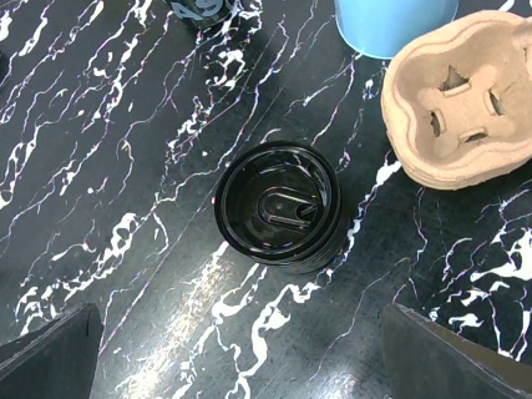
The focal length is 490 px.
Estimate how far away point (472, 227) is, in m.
0.387
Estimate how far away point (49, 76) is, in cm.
54.1
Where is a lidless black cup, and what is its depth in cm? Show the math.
Location: (279, 208)
Edge pixels: (268, 265), (299, 145)
Size in pixels = √((299 − 268)² + (265 − 145)²) = 124 px
Actual size ≈ 8.7 cm
Distance = focal length × actual size ÷ size in pixels = 490 × 8.7 ÷ 124 = 34.4 cm
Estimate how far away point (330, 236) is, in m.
0.344
